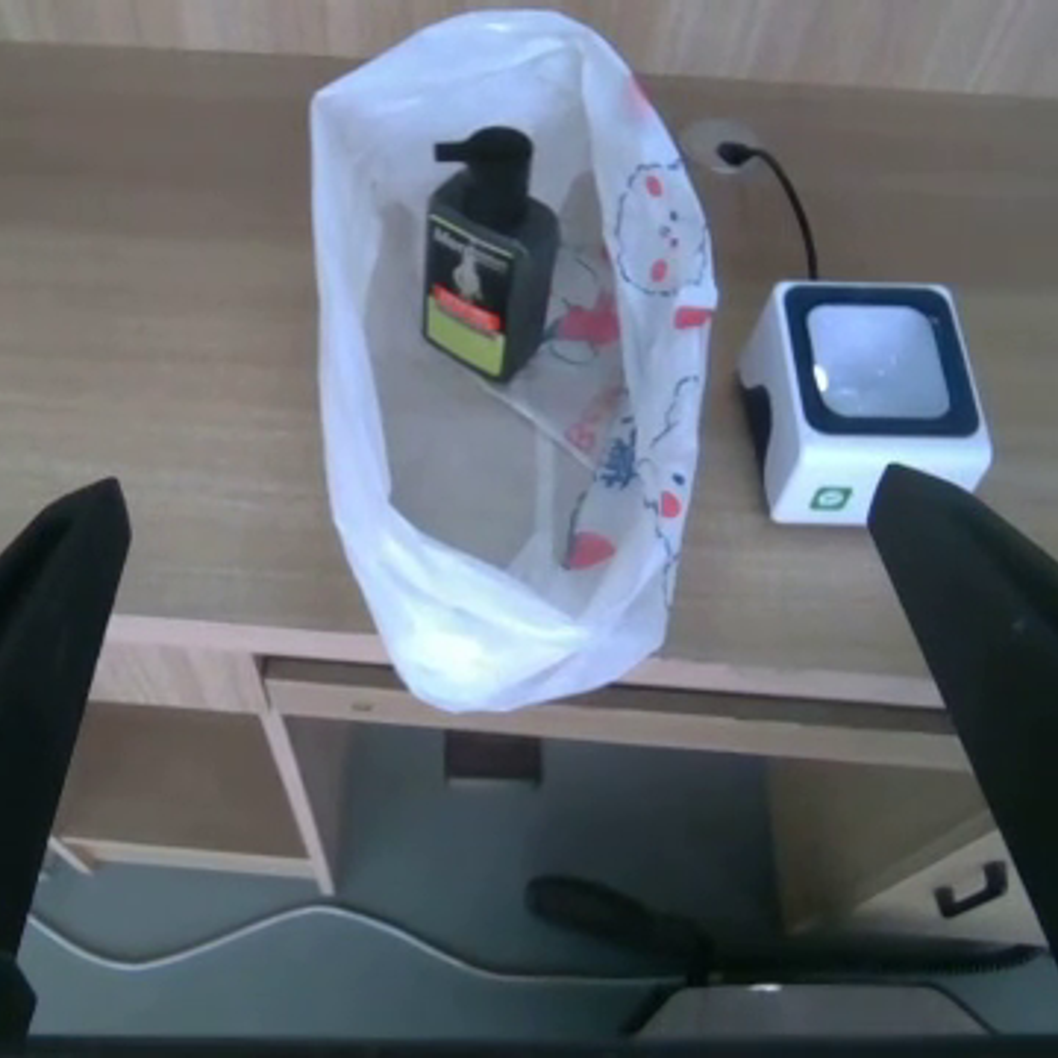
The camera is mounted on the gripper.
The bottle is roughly 6.2 cm across.
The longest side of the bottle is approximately 12.7 cm.
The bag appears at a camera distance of 47.7 cm.
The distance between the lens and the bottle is 44.8 cm.
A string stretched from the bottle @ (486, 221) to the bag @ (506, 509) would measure 13.5 cm.
